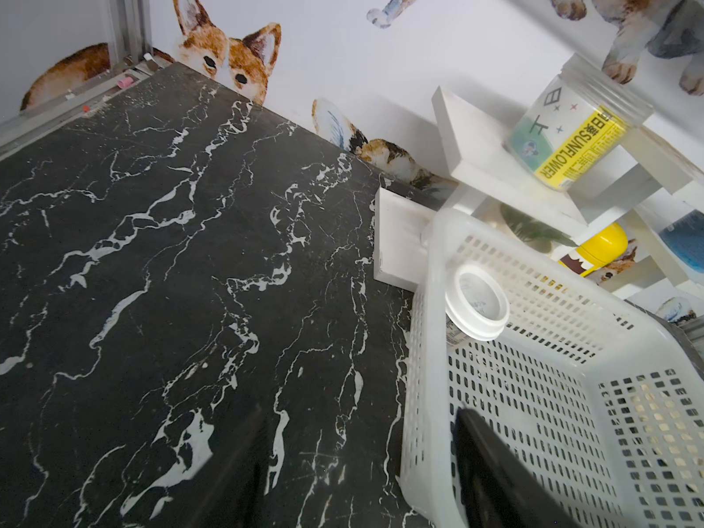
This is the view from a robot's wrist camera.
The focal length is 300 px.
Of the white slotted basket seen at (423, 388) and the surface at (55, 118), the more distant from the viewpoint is the surface at (55, 118).
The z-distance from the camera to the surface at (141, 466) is 189 millimeters.
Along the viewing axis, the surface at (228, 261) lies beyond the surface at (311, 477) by 71 millimeters.
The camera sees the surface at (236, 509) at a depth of 69 millimeters.
